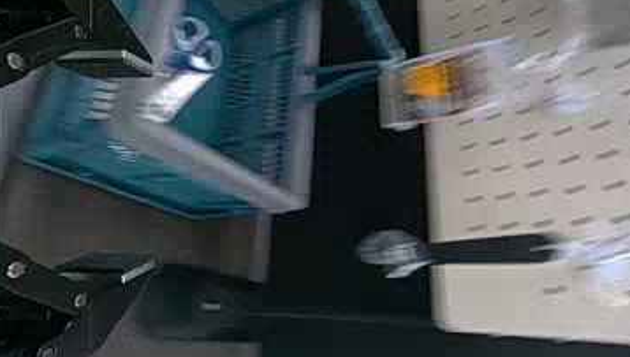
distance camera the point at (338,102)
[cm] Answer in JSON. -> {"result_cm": 54.1}
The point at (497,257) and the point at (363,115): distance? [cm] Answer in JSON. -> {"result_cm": 28.0}
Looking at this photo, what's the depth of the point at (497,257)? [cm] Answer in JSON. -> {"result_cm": 28.3}
